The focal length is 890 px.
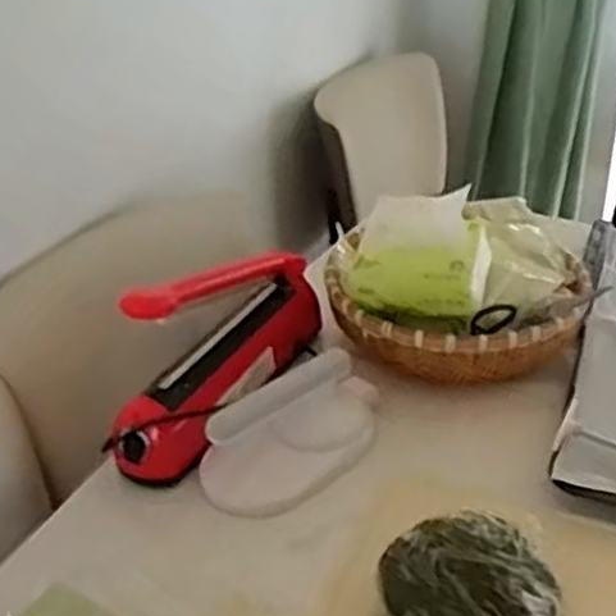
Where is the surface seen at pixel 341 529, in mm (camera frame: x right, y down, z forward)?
(32, 199, 821)

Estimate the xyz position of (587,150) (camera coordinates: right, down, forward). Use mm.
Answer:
(627, -354, 1933)

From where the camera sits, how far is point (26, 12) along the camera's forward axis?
3.466 feet

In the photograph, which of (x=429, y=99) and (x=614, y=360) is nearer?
(x=614, y=360)

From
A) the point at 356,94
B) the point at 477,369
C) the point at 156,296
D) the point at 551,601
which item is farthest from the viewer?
the point at 356,94

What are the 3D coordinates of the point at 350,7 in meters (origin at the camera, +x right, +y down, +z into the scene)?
(0.081, -0.569, 1.665)

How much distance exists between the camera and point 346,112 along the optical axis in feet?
5.442

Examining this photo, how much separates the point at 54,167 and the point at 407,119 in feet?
2.582

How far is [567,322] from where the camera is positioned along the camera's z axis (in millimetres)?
940

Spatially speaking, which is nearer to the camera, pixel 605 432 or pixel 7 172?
pixel 605 432

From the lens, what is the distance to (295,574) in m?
0.770

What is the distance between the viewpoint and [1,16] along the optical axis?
1012mm

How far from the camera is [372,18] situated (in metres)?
1.773

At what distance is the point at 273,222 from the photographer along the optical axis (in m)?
1.622

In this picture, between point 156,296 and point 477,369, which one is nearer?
point 156,296

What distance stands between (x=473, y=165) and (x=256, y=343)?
117.3cm

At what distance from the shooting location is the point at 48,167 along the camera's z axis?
118.1cm

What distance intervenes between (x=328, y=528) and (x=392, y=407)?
0.546 feet

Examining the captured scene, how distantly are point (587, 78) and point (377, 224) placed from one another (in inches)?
44.90

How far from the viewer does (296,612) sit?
72.2cm

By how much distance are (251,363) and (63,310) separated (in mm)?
234

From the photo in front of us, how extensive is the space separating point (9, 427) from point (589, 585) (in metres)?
0.562

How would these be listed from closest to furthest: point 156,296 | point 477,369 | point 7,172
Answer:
1. point 156,296
2. point 477,369
3. point 7,172
